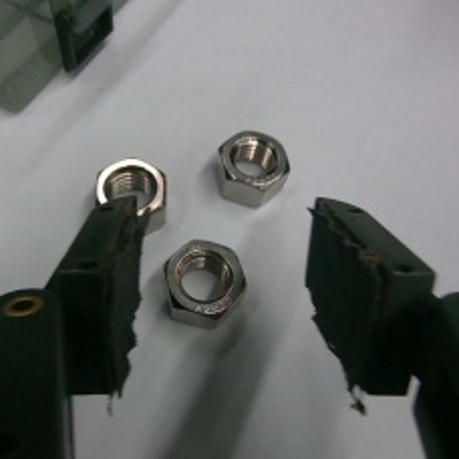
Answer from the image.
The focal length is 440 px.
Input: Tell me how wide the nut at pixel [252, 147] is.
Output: The nut at pixel [252, 147] has a width of 2.1cm.
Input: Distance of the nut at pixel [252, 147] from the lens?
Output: The distance between the lens and the nut at pixel [252, 147] is 14.1cm.
